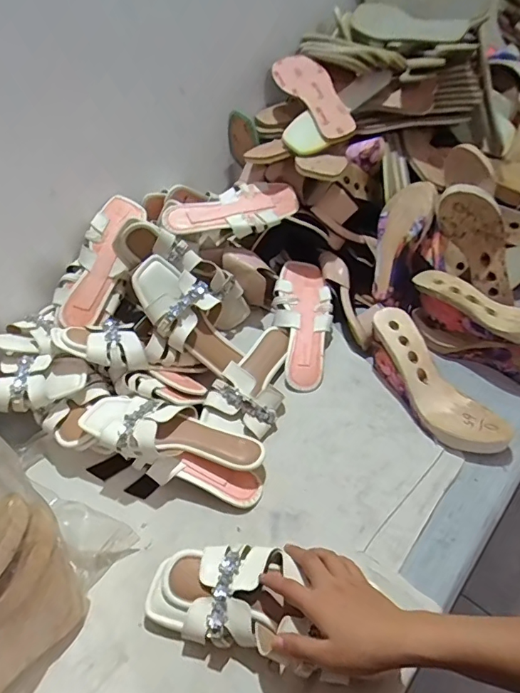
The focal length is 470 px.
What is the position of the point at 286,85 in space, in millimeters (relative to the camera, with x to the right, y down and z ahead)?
(47, -474, 854)

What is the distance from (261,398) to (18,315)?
0.396 m

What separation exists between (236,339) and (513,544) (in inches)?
37.78

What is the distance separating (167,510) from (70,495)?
137mm

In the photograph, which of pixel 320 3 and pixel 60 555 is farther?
pixel 320 3

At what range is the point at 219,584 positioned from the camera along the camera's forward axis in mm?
481

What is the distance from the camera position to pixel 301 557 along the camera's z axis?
480mm

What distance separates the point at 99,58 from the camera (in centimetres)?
71.1

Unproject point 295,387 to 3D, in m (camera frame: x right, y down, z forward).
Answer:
(0.054, 0.062, 0.716)

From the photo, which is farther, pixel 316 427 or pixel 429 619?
pixel 316 427

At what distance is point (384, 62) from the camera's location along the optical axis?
798 mm

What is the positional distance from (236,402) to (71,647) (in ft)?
1.090

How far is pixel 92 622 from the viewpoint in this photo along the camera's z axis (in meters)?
0.501

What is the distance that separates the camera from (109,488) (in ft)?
2.030

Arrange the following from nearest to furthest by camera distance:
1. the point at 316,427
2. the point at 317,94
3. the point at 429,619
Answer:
the point at 429,619 → the point at 316,427 → the point at 317,94

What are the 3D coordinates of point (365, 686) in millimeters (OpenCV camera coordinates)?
(97, 315, 437)

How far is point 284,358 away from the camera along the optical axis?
0.733m

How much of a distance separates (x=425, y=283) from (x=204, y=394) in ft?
1.247

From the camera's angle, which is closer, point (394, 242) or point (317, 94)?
point (394, 242)

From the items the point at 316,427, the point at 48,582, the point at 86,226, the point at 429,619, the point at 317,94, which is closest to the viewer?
the point at 429,619

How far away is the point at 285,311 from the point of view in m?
0.783

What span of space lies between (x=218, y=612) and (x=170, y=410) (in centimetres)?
25.9

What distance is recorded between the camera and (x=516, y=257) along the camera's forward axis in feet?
2.810
